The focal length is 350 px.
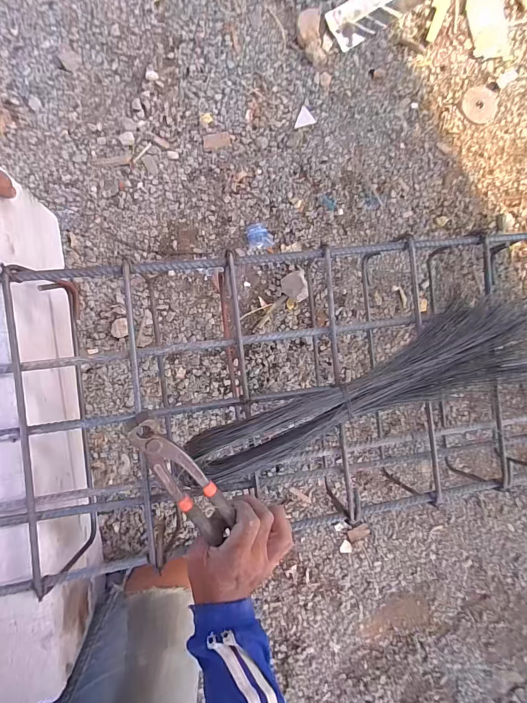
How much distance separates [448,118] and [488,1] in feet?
0.817

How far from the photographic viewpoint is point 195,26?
62.4 centimetres

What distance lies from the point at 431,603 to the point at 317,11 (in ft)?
3.703

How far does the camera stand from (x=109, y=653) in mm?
438

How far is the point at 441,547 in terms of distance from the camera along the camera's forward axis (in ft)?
2.213

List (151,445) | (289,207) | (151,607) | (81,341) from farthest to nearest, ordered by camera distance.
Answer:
(289,207), (81,341), (151,607), (151,445)

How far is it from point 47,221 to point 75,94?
0.841 ft

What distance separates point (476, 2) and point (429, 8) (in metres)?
0.106

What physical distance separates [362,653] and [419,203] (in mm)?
849

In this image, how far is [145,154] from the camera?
1.994 feet

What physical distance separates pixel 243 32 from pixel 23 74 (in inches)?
15.11

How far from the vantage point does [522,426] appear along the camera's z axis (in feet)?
2.360

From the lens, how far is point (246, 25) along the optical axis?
63.6 centimetres

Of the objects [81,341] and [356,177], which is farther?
[356,177]

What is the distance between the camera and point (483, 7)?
703 millimetres

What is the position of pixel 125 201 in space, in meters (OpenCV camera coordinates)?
(-0.236, -0.257, 0.602)

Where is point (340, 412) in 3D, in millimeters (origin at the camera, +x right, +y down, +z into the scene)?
(87, 70, 400)

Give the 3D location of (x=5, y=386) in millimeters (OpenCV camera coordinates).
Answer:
(-272, 36, 371)

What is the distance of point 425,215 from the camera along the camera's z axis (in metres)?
0.689

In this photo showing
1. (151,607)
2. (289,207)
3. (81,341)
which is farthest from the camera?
(289,207)

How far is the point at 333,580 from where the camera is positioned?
0.636 m

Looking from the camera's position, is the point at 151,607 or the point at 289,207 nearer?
the point at 151,607

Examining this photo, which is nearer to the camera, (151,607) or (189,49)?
(151,607)
